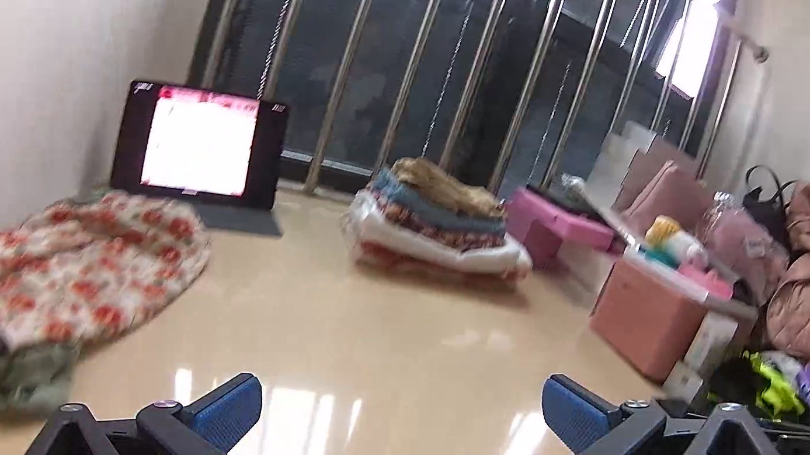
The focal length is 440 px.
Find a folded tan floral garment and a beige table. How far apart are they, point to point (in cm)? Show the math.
Folded tan floral garment: at (449, 188), depth ≈ 64.8 cm
Beige table: at (361, 342), depth ≈ 43.1 cm
Gap in the image plane ≈ 22.6 cm
Depth gap = 64.8 - 43.1 = 21.7 cm
Distance = sqrt(gap in the image plane^2 + depth gap^2) = sqrt(22.6^2 + 21.7^2) = 31.3 cm
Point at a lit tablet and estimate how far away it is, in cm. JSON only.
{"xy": [201, 150], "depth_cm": 64.0}
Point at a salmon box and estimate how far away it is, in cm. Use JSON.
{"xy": [653, 319], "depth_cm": 54.6}
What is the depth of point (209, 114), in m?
0.64
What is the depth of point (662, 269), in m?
0.57
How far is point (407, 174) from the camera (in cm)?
64.1
